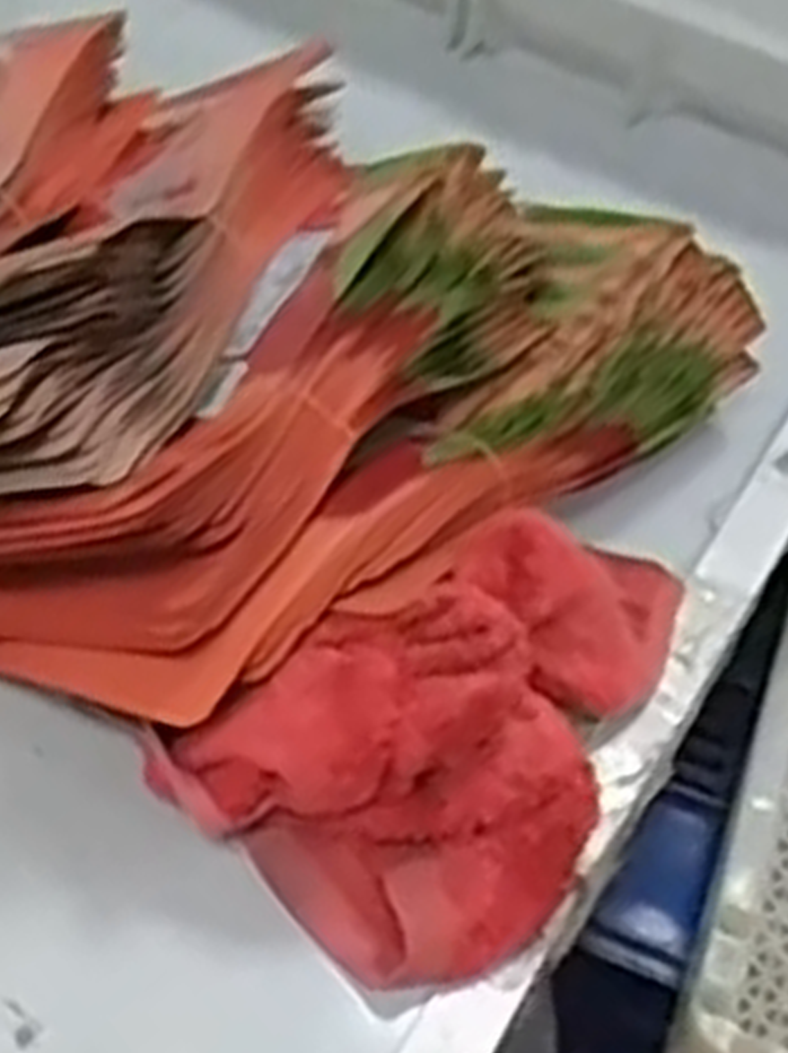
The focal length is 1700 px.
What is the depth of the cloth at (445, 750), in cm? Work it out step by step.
Opposite edges: (253, 863), (681, 586)
Physical span ≈ 17.1 cm
Span in pixels = √((681 - 253)² + (863 - 586)²) = 510 px
Depth = focal length · physical span / span in pixels = 1700 · 17.1 / 510 = 57.0 cm
